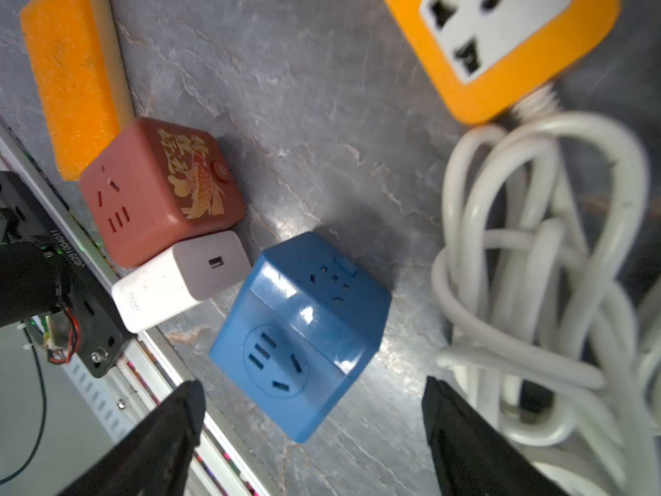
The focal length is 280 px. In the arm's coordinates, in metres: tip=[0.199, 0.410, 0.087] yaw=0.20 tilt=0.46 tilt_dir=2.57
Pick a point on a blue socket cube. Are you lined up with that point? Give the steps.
Blue socket cube: at (296, 345)
Going straight down, the gripper lands at: (323, 376)
Offset right in the picture ≈ -0.011 m
Offset up in the picture ≈ 0.009 m
Picture right, in the arm's axes = (cos(yaw), sin(yaw)) = (cos(0.20), sin(0.20)) = (0.980, 0.199)
Picture up, in the arm's axes = (-sin(yaw), cos(yaw)) = (-0.199, 0.980)
Move = offset right × picture right + offset up × picture up = -0.011 × (0.980, 0.199) + 0.009 × (-0.199, 0.980) = (-0.013, 0.007) m
Goal = tip + move = (0.199, 0.410) + (-0.013, 0.007) = (0.186, 0.417) m
Distance to move = √((-0.013)² + 0.007²) = 0.015 m
Lined up (within 0.02 m)? 0.015 < 0.02, so yes
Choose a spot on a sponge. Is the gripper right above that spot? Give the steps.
Sponge: at (67, 28)
Going straight down, the gripper lands at: (323, 376)
Offset right in the picture ≈ -0.192 m
Offset up in the picture ≈ 0.166 m
Picture right, in the arm's axes = (cos(yaw), sin(yaw)) = (cos(0.20), sin(0.20)) = (0.980, 0.199)
Picture up, in the arm's axes = (-sin(yaw), cos(yaw)) = (-0.199, 0.980)
Move = offset right × picture right + offset up × picture up = -0.192 × (0.980, 0.199) + 0.166 × (-0.199, 0.980) = (-0.221, 0.124) m
Goal = tip + move = (0.199, 0.410) + (-0.221, 0.124) = (-0.022, 0.534) m
Distance to move = √((-0.221)² + 0.124²) = 0.253 m
Lined up (within 0.02 m)? 0.253 ≥ 0.02, so no
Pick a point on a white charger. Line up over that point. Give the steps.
White charger: at (205, 264)
Going straight down, the gripper lands at: (323, 376)
Offset right in the picture ≈ -0.074 m
Offset up in the picture ≈ 0.030 m
Picture right, in the arm's axes = (cos(yaw), sin(yaw)) = (cos(0.20), sin(0.20)) = (0.980, 0.199)
Picture up, in the arm's axes = (-sin(yaw), cos(yaw)) = (-0.199, 0.980)
Move = offset right × picture right + offset up × picture up = -0.074 × (0.980, 0.199) + 0.030 × (-0.199, 0.980) = (-0.078, 0.015) m
Goal = tip + move = (0.199, 0.410) + (-0.078, 0.015) = (0.121, 0.425) m
Distance to move = √((-0.078)² + 0.015²) = 0.079 m
Lined up before moving (within 0.02 m)? 0.079 ≥ 0.02, so no
